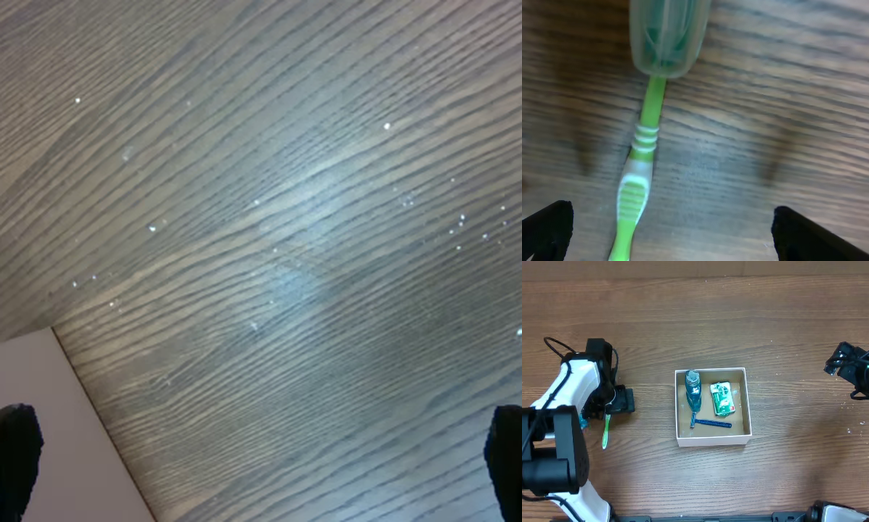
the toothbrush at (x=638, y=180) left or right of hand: Left
